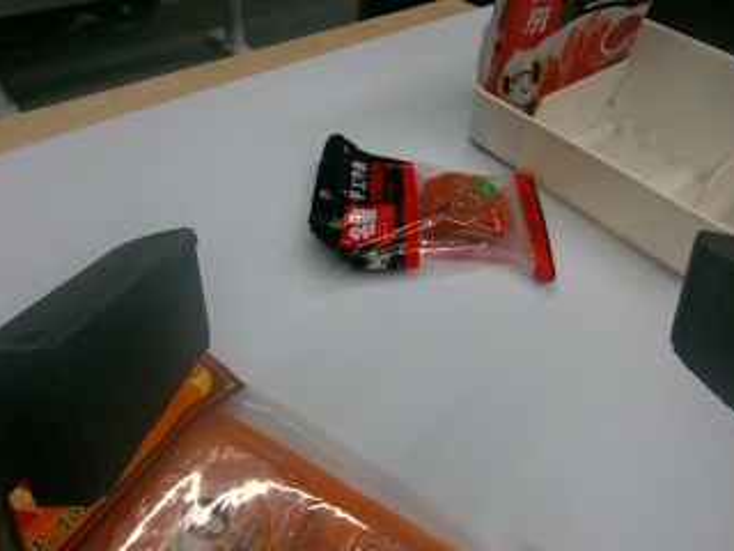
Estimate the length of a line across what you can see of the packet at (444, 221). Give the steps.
Actual size ≈ 15.2 cm
Opposite edges: (315, 194), (549, 243)
Size in pixels = √((549 - 315)² + (243 - 194)²) = 239 px
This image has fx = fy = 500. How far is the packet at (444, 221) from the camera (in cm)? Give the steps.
Depth = focal length · actual size / size in pixels = 500 · 15.2 / 239 = 31.8 cm
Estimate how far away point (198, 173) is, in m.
0.342
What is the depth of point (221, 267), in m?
0.288
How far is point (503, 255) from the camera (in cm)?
31.2
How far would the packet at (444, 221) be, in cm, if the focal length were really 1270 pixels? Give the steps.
Depth = focal length · actual size / size in pixels = 1270 · 15.2 / 239 = 80.8 cm
